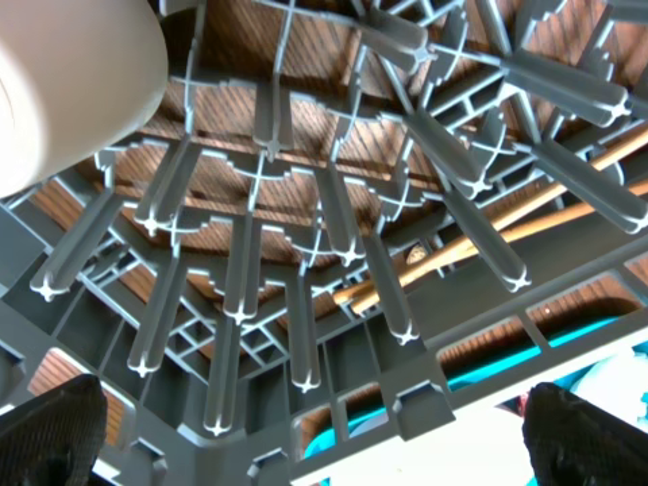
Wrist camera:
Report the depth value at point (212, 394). 22.7 cm
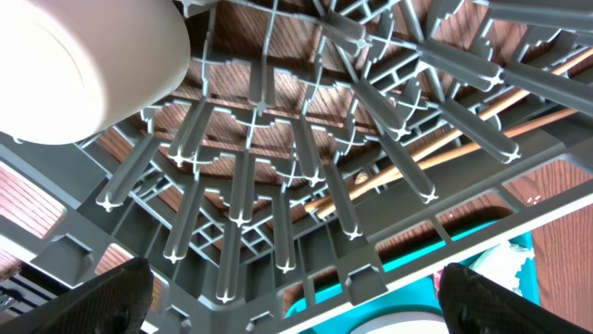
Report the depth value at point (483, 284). 7.6 cm
